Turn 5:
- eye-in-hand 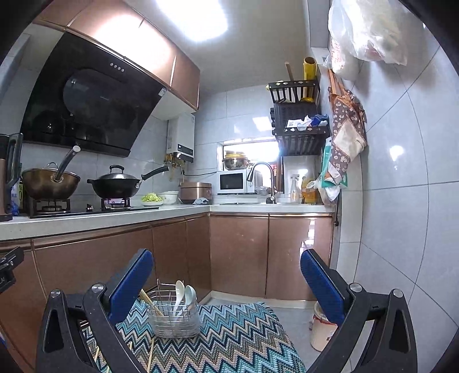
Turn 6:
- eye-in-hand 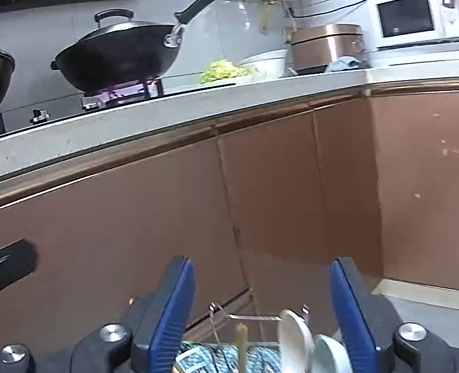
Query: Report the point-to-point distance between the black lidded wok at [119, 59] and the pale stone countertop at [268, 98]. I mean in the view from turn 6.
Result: roughly 33 cm
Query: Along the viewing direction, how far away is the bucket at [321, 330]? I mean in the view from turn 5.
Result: roughly 62 cm
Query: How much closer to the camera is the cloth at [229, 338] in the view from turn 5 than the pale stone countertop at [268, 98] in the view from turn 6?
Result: 29 cm
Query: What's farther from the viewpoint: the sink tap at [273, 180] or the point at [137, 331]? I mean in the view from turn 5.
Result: the sink tap at [273, 180]
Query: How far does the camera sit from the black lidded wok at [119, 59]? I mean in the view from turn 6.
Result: roughly 70 cm
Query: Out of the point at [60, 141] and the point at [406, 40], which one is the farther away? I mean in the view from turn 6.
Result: the point at [406, 40]
